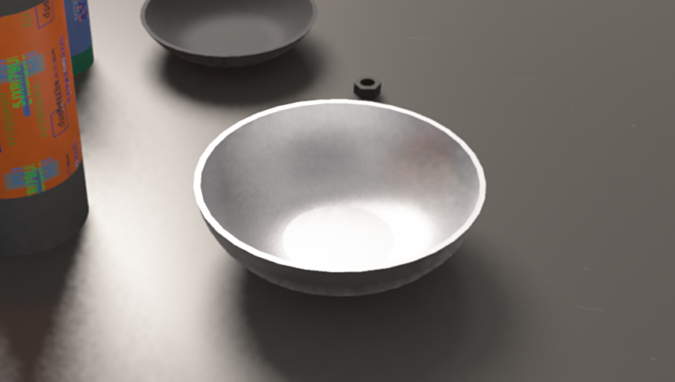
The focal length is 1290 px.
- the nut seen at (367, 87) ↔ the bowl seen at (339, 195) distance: 117 mm.
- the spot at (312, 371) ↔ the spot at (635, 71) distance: 370 mm.
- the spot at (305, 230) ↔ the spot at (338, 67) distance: 189 mm.
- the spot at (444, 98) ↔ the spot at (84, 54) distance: 246 mm.
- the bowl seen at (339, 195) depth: 769 mm.
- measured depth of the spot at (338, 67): 897 mm.
